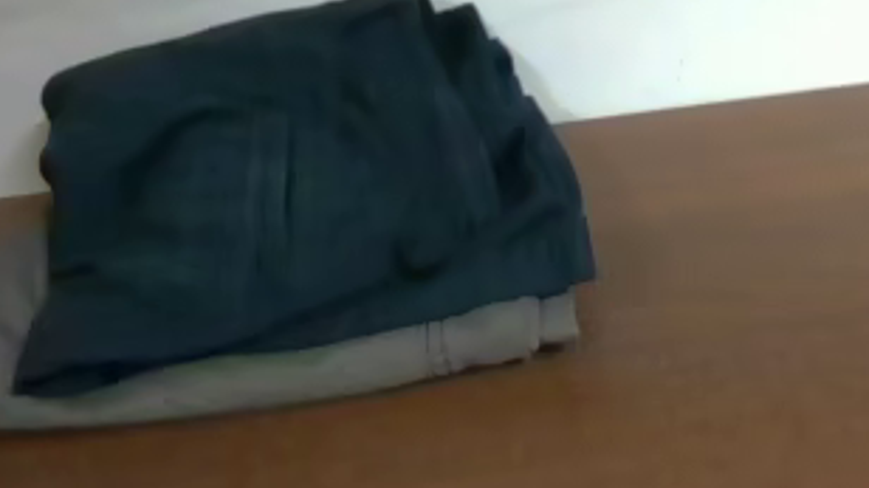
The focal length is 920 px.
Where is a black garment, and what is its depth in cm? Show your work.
Location: (308, 173)
Edge pixels: (52, 232), (545, 123)
Apparent size = sqrt((545 - 52)^2 + (232 - 123)^2) = 505 px
Physical size: about 24.8 cm
Distance from the camera = focal length * physical size / apparent size = 920 * 24.8 / 505 = 45.2 cm
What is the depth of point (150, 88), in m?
0.495
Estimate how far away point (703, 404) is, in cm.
37.3
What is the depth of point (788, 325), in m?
0.413
